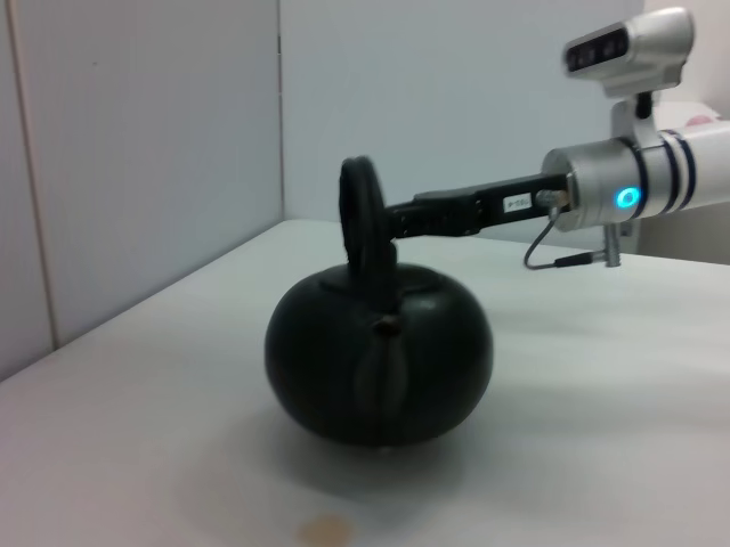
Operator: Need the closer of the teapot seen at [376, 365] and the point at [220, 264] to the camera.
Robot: The teapot seen at [376, 365]
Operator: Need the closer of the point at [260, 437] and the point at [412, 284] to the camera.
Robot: The point at [412, 284]
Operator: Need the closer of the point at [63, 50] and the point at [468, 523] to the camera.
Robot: The point at [468, 523]
